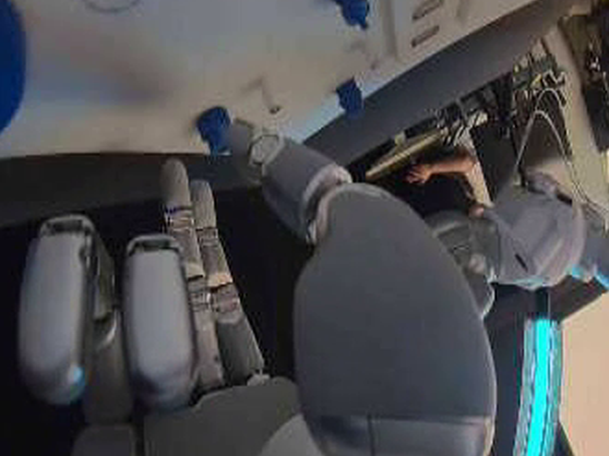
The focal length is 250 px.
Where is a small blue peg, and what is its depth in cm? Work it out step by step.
Location: (216, 128)
Edge pixels: (201, 139), (232, 121)
Apparent span = sqrt((232 - 201)**2 + (139 - 121)**2) = 36 px
Actual span ~ 2.1 cm
Distance = focal length * actual span / apparent span = 250 * 2.1 / 36 = 14.6 cm
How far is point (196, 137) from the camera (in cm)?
16.8
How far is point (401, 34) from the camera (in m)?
0.136
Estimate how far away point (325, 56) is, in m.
0.144
